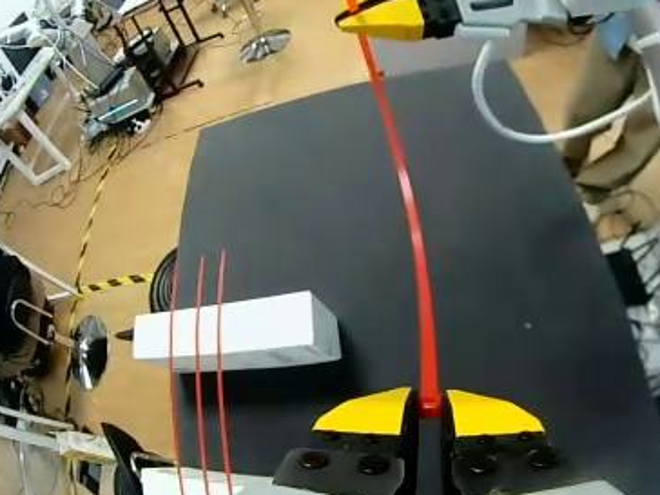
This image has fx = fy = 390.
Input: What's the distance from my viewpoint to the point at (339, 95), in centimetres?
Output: 73.7
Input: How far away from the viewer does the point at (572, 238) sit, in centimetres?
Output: 47.6
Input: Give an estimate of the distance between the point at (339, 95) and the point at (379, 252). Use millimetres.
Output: 366
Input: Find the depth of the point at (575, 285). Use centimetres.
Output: 44.7
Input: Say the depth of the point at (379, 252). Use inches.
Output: 22.0
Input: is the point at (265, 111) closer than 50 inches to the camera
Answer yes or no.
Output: Yes.
